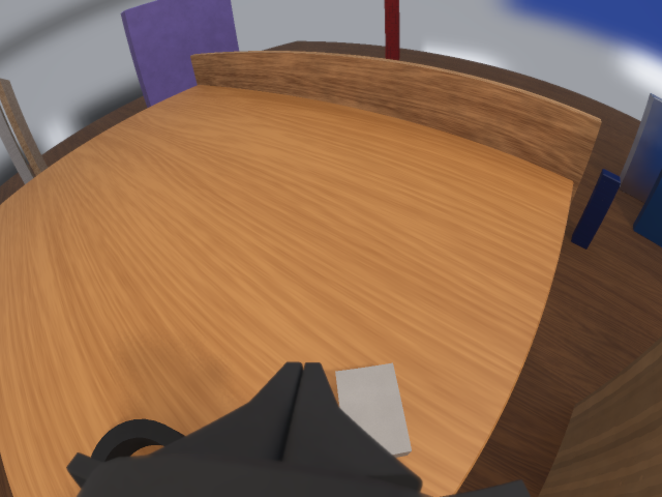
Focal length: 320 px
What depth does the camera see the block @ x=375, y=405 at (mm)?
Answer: The camera is separated from the block @ x=375, y=405 by 193 mm.
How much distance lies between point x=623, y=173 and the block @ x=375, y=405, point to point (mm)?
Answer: Going straight from point x=623, y=173 to the block @ x=375, y=405 covers 2155 mm.
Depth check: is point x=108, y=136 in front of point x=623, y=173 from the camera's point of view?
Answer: yep
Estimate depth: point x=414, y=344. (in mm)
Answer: The depth of point x=414, y=344 is 246 mm.
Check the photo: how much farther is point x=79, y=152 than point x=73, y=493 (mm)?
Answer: Behind point x=73, y=493, at a greater camera distance, sits point x=79, y=152, by 516 mm.
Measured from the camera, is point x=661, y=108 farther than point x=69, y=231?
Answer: yep
